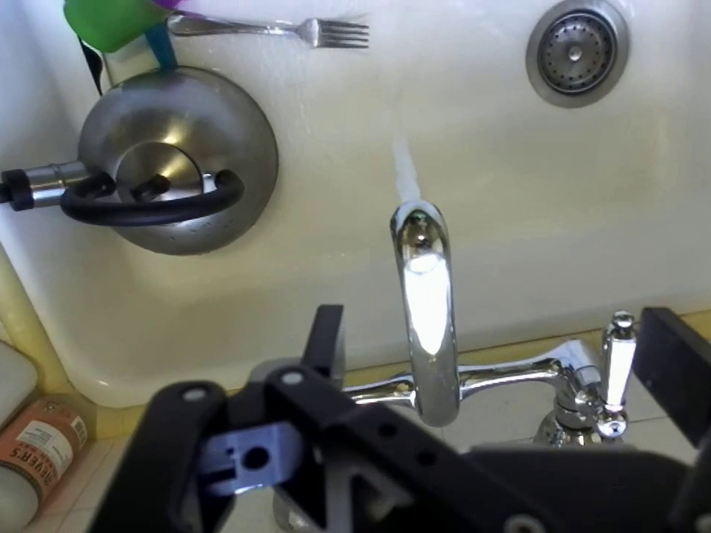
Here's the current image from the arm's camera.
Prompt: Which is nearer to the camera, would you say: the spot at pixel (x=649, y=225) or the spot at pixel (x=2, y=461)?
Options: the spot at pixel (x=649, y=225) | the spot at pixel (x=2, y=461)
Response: the spot at pixel (x=2, y=461)

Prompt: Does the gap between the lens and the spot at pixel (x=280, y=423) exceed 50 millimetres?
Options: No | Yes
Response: Yes

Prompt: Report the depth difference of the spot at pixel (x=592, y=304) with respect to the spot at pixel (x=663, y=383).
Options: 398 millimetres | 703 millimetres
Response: 398 millimetres

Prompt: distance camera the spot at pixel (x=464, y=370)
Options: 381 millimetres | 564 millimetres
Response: 381 millimetres

